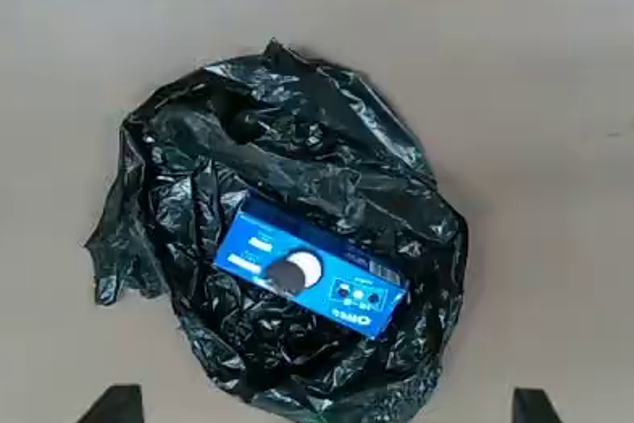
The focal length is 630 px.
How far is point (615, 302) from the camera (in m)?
0.664
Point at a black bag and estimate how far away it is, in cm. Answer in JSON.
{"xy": [287, 146], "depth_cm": 52.0}
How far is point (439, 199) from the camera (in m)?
0.554
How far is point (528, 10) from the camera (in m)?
0.577
